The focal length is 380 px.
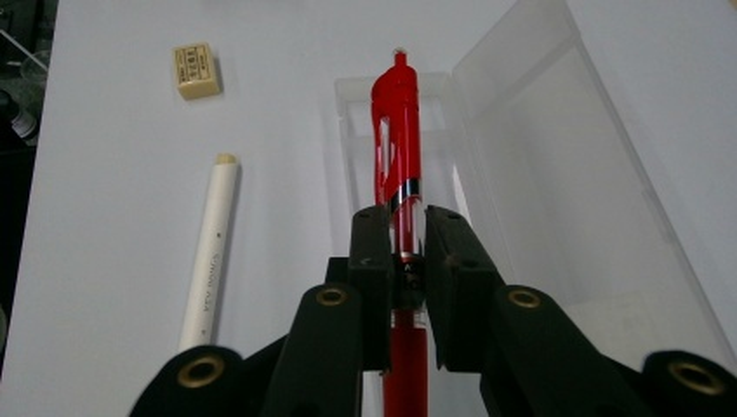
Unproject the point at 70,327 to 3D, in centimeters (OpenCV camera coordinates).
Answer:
(-14.4, 5.8, 18.1)

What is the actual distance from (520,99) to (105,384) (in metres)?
0.24

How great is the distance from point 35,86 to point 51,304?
3.783 feet

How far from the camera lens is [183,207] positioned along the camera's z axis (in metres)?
0.21

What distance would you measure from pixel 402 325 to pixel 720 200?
0.25 metres

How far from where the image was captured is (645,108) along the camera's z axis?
254 millimetres

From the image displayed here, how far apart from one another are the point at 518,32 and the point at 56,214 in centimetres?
25.9

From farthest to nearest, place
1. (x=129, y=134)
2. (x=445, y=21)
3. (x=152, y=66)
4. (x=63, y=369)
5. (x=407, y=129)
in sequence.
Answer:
(x=445, y=21), (x=152, y=66), (x=129, y=134), (x=63, y=369), (x=407, y=129)

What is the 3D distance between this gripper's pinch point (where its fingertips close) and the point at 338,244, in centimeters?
9.6

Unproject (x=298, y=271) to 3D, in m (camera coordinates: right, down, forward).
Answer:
(-0.036, 0.033, 0.198)

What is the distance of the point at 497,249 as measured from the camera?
8.10 inches

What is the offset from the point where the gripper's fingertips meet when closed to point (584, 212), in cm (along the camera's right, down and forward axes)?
(7.6, -0.5, 3.5)

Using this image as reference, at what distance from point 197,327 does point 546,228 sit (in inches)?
6.45

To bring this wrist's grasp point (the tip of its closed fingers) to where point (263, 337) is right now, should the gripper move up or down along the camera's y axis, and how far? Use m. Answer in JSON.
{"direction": "down", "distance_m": 0.057}

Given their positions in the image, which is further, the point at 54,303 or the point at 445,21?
the point at 445,21

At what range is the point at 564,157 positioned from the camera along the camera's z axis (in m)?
0.16

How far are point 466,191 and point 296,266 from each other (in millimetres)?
106

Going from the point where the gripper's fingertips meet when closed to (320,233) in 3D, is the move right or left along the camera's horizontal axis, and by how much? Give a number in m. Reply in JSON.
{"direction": "left", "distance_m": 0.035}

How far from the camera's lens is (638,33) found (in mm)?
282

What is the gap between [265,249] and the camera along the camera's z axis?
20.1 centimetres

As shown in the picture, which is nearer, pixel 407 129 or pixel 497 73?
pixel 407 129

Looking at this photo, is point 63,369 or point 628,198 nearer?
point 628,198

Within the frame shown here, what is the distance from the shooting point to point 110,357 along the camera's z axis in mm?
177

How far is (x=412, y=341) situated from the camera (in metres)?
0.09

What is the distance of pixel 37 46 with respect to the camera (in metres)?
1.07

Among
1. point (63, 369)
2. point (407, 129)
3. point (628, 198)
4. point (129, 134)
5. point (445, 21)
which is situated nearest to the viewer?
point (407, 129)

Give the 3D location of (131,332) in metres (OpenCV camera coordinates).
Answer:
(-0.115, 0.060, 0.182)
